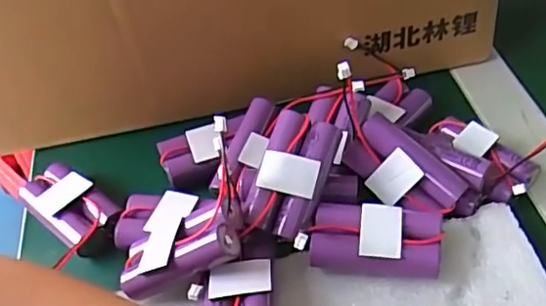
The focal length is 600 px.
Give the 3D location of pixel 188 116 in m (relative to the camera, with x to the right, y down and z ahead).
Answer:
(-0.059, -0.025, 0.425)

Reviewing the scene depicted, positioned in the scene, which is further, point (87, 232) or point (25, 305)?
point (87, 232)

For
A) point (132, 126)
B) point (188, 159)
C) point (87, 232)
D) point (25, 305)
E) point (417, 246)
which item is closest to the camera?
point (25, 305)

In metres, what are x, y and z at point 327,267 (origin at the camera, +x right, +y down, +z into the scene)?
(0.028, 0.059, 0.305)

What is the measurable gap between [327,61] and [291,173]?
5.31 inches

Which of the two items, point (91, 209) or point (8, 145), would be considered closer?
point (91, 209)

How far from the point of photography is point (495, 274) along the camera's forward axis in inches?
11.45

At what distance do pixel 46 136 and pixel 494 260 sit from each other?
292 millimetres

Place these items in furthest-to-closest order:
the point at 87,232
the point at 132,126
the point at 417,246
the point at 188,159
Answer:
the point at 132,126 > the point at 188,159 > the point at 87,232 > the point at 417,246

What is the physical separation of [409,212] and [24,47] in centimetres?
23.6

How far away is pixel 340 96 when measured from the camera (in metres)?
0.363

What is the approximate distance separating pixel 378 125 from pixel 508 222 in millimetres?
87

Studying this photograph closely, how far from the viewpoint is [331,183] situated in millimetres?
330

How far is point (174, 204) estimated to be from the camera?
1.134ft

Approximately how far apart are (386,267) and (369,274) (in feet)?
0.034

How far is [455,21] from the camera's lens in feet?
1.306

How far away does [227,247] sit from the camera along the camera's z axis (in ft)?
0.934

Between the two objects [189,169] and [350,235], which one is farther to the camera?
[189,169]

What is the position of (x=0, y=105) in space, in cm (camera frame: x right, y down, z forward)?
(-16.7, -2.9, 38.5)

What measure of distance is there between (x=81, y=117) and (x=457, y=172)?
0.790 ft

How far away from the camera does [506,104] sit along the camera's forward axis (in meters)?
0.393

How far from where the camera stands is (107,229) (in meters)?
0.351

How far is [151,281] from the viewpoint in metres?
0.296
